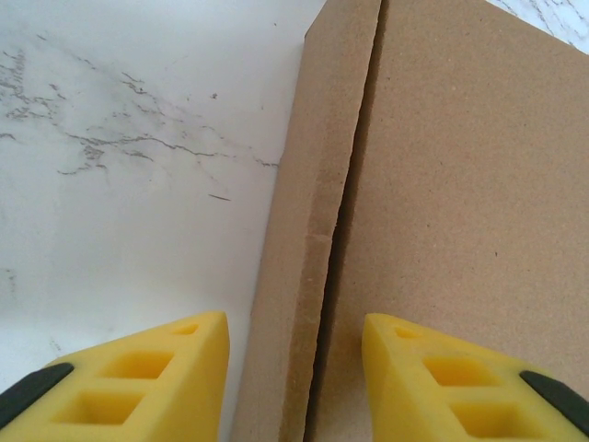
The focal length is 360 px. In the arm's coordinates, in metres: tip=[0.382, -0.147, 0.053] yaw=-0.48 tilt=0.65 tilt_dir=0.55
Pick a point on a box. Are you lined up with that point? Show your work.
Box: pixel (438, 131)
Where the gripper would land if lowered vertically: (296, 331)
Gap right in the image ≈ 0.040 m
Gap up in the image ≈ 0.056 m
Image right, in the arm's axes = (cos(yaw), sin(yaw)) = (cos(-0.48), sin(-0.48)) = (0.887, -0.462)
Image up, in the arm's axes = (-sin(yaw), cos(yaw)) = (0.462, 0.887)
Move = gap right · image right + gap up · image up = 0.040 · (0.887, -0.462) + 0.056 · (0.462, 0.887) = (0.061, 0.031) m
Target = tip + move = (0.382, -0.147) + (0.061, 0.031) = (0.443, -0.116) m
Distance to move = √(0.061² + 0.031²) = 0.068 m
Lined up (within 0.02 m)? 0.068 ≥ 0.02, so no
